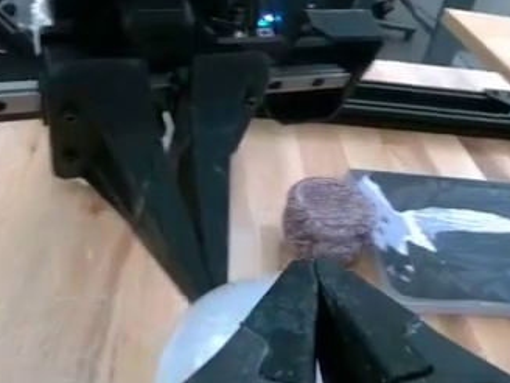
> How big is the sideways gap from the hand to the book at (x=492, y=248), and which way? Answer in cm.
right by 15.6 centimeters
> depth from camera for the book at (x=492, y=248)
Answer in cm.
about 36.7 centimeters
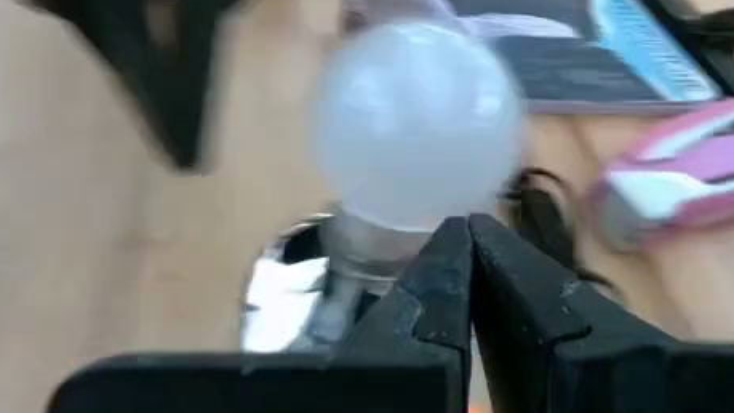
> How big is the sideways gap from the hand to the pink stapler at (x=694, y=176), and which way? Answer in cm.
right by 15.0 centimeters
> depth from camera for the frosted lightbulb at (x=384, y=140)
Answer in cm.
about 12.2 centimeters
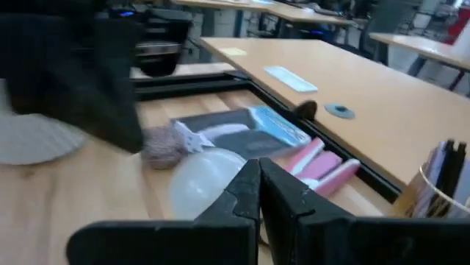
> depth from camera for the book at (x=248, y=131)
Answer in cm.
about 42.7 centimeters
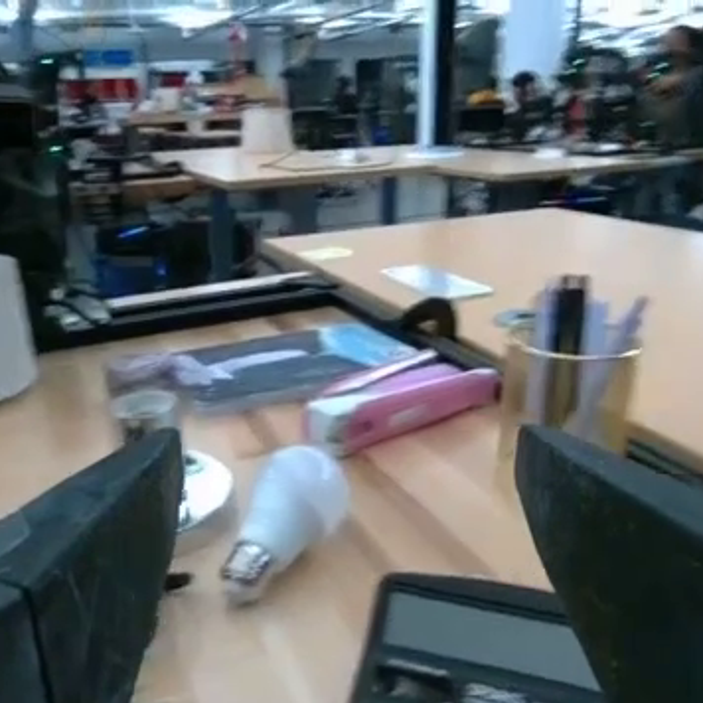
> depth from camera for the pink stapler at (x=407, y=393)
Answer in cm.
about 47.8 centimeters
